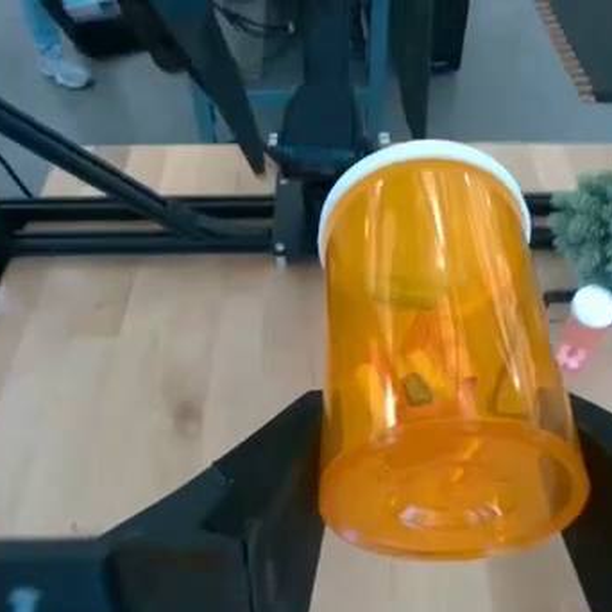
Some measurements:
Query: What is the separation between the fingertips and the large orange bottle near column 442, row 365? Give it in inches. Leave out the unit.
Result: 1.0
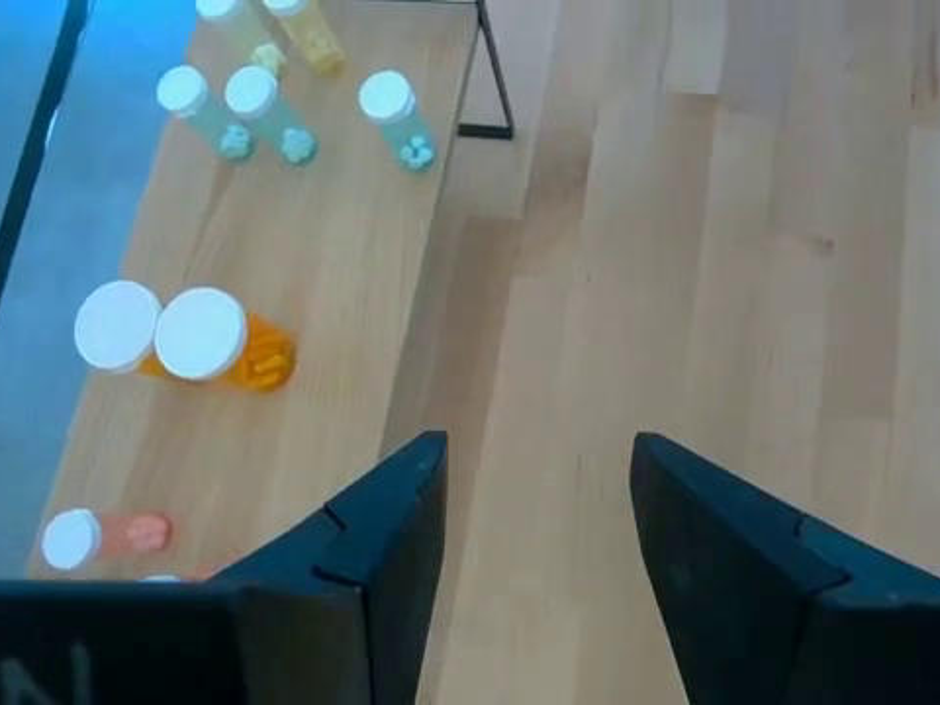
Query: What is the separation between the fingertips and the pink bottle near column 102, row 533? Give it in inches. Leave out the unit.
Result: 11.4
